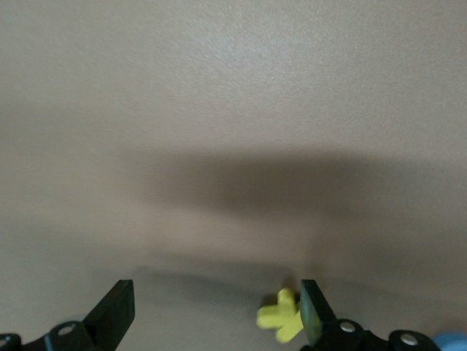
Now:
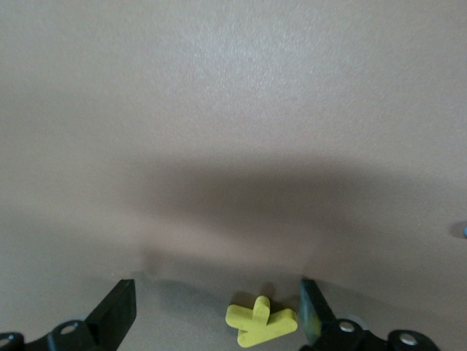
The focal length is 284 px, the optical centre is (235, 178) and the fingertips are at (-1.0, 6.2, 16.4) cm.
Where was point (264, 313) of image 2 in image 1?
[288, 305]
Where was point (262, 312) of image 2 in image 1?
[286, 304]
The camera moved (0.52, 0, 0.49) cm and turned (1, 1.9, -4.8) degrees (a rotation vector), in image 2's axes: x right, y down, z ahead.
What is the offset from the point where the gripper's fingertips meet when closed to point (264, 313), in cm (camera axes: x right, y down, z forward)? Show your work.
In image 1: (288, 305)
Lens distortion: small
With the camera's turn undone = (288, 305) rotated by (-1, -1.9, 4.8) degrees = (268, 314)
Parallax in x = 268 - 264 = 4 px, too small to triangulate
Depth ≈ 14.5 cm
Right of the camera = (x - centre x) * depth / focal length = (264 - 235) * 14.5 / 284 = 1.5 cm
Down from the camera = (y - centre y) * depth / focal length = (313 - 178) * 14.5 / 284 = 6.9 cm
Offset = (right, down, depth) - fingertips = (1.5, 6.9, 14.5) - (-1.0, 6.2, 16.4) = (2.5, 0.7, -1.9) cm
Between the fingers? maybe
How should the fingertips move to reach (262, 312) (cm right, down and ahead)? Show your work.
In image 1: (286, 304)
Lens distortion: small
With the camera's turn undone = (286, 304) rotated by (-1, -1.9, 4.8) degrees = (266, 313)
Parallax in x = 266 - 262 = 4 px, too small to triangulate
Depth ≈ 14.5 cm
Right of the camera = (x - centre x) * depth / focal length = (262 - 235) * 14.5 / 284 = 1.4 cm
Down from the camera = (y - centre y) * depth / focal length = (312 - 178) * 14.5 / 284 = 6.8 cm
Offset = (right, down, depth) - fingertips = (1.4, 6.8, 14.5) - (-1.0, 6.2, 16.4) = (2.4, 0.6, -1.9) cm
Between the fingers? maybe
